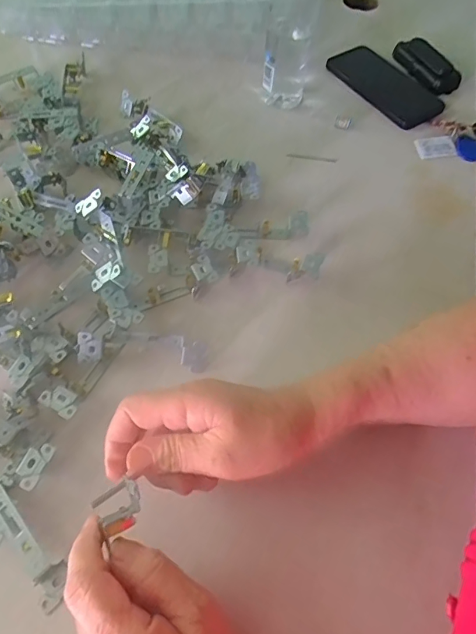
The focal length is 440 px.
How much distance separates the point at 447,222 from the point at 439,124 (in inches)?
6.88

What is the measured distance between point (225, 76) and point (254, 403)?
48.9 cm

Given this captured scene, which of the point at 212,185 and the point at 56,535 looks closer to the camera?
the point at 56,535

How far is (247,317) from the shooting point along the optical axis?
0.410 metres

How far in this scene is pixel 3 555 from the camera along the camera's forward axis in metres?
0.327

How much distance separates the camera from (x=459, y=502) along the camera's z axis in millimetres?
369

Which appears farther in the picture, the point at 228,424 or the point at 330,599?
the point at 330,599

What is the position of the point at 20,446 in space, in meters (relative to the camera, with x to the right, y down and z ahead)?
(-0.173, 0.102, 0.362)

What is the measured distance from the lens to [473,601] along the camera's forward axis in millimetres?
245

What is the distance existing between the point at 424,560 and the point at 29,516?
29.5 centimetres

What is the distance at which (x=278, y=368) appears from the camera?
397mm

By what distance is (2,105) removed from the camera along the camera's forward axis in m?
0.548

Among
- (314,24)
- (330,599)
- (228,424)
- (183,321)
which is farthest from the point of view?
(314,24)

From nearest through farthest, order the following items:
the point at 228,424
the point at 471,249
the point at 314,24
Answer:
the point at 228,424 < the point at 471,249 < the point at 314,24

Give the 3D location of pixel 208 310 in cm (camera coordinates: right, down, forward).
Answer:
(-2.8, -0.8, 42.2)

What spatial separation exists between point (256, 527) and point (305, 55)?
536mm

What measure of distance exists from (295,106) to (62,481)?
52.4 cm

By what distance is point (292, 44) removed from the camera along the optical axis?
512 millimetres

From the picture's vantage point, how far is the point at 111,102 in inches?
22.28

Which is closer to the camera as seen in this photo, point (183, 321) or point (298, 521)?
point (298, 521)

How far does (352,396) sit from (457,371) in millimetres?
90

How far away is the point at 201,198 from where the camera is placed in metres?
0.485

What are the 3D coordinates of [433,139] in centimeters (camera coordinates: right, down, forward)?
(24.9, -22.7, 55.1)
